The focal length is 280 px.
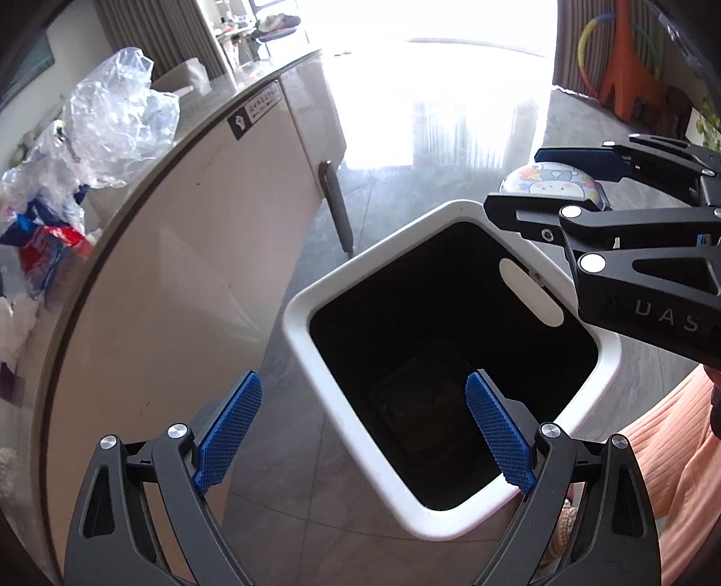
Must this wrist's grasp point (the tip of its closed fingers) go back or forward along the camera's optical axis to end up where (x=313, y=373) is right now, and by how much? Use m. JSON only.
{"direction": "forward", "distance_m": 0.050}

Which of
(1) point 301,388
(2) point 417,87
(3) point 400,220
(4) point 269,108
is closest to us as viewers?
(4) point 269,108

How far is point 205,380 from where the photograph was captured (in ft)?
0.731

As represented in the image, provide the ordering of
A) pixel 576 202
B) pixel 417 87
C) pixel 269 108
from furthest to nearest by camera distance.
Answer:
1. pixel 417 87
2. pixel 269 108
3. pixel 576 202

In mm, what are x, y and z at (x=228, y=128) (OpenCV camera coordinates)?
(-129, -168, 209)

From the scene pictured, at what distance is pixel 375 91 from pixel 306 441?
159.4cm

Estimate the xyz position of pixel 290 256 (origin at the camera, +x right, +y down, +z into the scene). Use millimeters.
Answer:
(-98, -62, 375)

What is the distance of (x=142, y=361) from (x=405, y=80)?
179.4 centimetres

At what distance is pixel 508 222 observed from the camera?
0.102m

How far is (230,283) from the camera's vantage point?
10.13 inches

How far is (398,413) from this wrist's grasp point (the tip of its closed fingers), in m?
0.311

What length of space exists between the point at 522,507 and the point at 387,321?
23.7 centimetres

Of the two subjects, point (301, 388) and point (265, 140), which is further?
point (301, 388)

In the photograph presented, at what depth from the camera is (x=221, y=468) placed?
2.68 inches

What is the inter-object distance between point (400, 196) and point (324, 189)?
295mm

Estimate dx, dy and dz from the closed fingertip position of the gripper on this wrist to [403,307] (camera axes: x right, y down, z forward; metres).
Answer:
(0.042, -0.028, 0.144)

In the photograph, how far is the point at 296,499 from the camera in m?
0.369

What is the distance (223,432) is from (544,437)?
101 millimetres

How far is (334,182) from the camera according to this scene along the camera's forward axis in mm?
460

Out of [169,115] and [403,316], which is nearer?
[169,115]

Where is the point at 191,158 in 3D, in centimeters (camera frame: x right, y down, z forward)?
(-14.2, -11.9, 17.8)

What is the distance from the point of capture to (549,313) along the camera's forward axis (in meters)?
0.194

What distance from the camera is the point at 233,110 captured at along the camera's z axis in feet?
0.677

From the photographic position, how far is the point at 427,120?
90.5 cm

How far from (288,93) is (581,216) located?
1.227 feet

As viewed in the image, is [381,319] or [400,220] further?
[400,220]

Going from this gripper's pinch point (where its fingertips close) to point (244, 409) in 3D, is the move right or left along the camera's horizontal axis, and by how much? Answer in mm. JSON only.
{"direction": "left", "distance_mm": 45}
